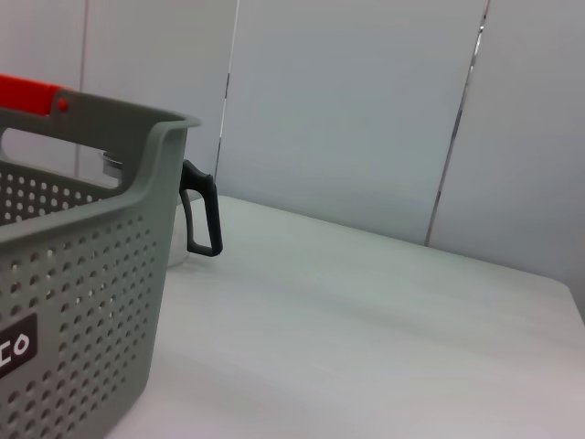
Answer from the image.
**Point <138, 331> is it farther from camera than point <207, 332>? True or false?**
false

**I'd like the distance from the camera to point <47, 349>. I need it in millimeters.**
255 mm

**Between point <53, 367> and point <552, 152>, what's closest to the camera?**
point <53, 367>

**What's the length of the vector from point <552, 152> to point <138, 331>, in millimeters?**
703 mm

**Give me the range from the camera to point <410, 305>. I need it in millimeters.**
634 mm

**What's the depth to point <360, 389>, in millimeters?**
446 mm

